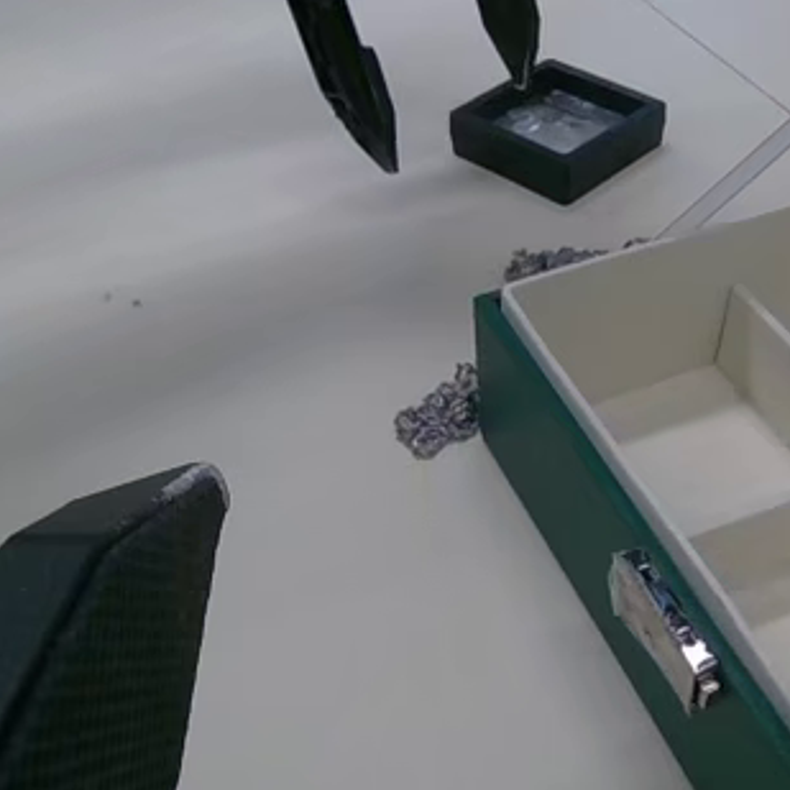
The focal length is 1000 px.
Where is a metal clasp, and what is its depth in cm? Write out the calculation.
Location: (645, 604)
Edge pixels: (614, 558), (709, 701)
Size in the image = √((709 - 614)² + (701 - 558)²) = 172 px
True size ≈ 3.6 cm
Distance from the camera = focal length · true size / size in the image = 1000 · 3.6 / 172 = 20.9 cm
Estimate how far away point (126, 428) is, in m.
0.33
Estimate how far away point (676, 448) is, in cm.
30.5
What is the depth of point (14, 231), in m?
0.41
